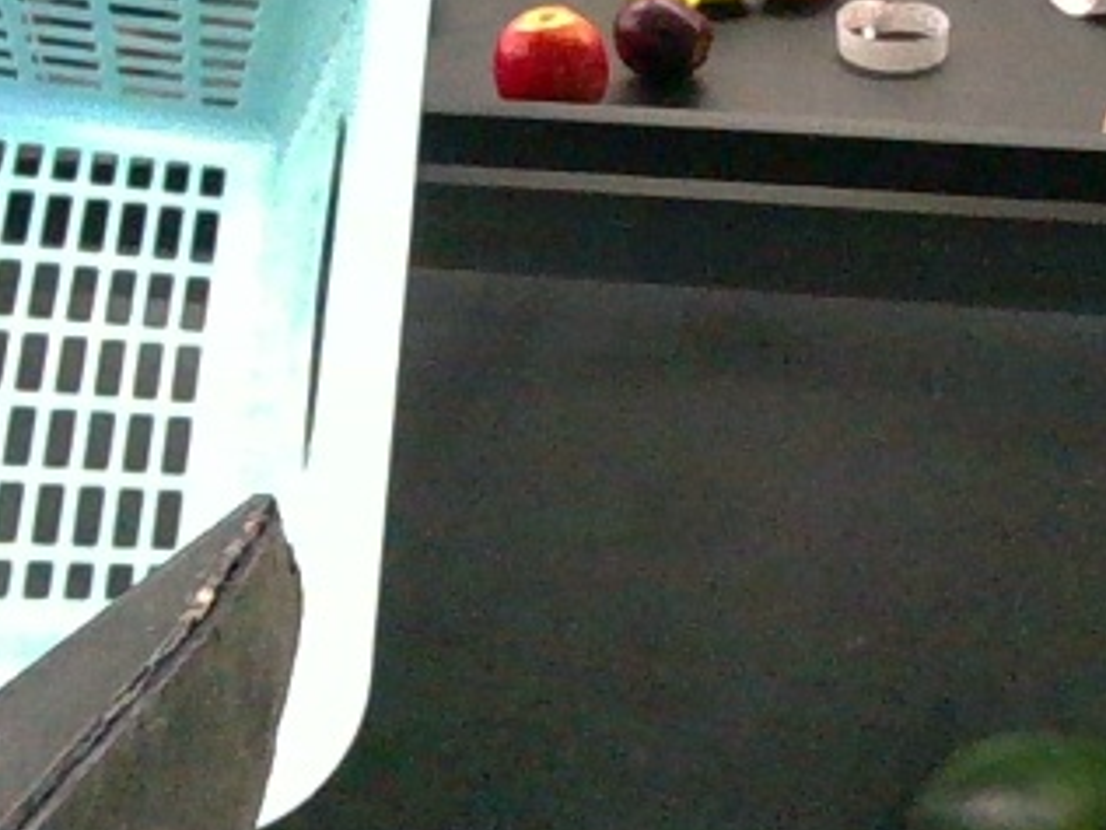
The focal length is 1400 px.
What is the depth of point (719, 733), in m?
0.617
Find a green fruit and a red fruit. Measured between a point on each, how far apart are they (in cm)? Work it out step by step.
Green fruit: at (1020, 803), depth ≈ 53.3 cm
Red fruit: at (554, 57), depth ≈ 111.3 cm
Offset in the image plane ≈ 43.1 cm
Depth offset = 111.3 - 53.3 = 58.0 cm
Total distance = sqrt(offset in the image plane^2 + depth offset^2) = sqrt(43.1^2 + 58.0^2) = 72.3 cm
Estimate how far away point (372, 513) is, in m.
0.311
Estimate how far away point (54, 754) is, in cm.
7.2
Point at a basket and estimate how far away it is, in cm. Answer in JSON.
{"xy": [8, 78], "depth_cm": 48.5}
